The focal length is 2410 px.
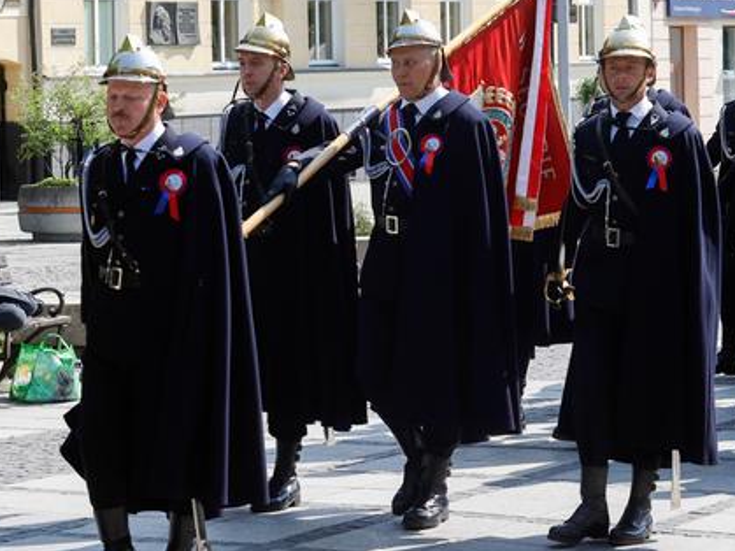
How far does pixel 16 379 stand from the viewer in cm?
1390

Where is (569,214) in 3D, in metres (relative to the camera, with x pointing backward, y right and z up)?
(-9.44, 0.79, 0.24)

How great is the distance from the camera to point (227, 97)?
1446 inches

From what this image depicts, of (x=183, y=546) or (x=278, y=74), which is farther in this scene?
(x=278, y=74)

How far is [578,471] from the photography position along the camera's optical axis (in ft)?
35.8

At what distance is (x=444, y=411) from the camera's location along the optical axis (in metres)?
9.44

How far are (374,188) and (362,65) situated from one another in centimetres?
3022

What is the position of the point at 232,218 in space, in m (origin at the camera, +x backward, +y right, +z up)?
(-8.35, -0.47, 0.20)

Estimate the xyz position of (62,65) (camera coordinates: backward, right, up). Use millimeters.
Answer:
(-33672, -4242, 2915)

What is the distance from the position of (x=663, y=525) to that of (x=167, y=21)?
26.9 meters

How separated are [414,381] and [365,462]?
1944 millimetres

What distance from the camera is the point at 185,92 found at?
35717 millimetres

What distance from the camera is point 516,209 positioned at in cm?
1109

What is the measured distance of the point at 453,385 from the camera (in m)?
9.46

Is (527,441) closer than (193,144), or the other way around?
(193,144)

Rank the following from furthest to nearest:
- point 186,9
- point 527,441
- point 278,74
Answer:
1. point 186,9
2. point 527,441
3. point 278,74

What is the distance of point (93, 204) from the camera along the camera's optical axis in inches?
326

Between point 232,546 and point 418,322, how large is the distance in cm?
113

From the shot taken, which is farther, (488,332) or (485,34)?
(485,34)

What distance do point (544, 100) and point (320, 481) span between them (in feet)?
6.96

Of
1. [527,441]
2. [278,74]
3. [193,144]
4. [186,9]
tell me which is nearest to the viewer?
[193,144]

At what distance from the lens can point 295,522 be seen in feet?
32.0

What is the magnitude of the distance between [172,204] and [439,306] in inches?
62.0
